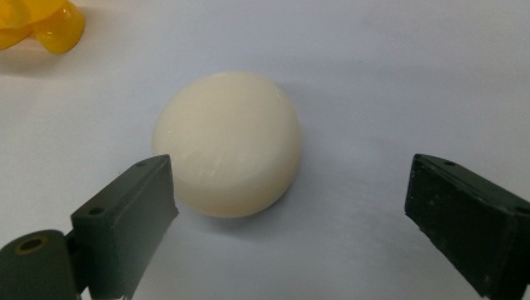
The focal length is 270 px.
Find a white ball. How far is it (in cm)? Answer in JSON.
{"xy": [226, 133], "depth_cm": 11.4}
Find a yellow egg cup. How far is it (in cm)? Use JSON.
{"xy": [50, 19], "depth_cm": 19.5}
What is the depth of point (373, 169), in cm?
13.3
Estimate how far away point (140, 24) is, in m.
0.209
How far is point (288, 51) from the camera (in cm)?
17.4
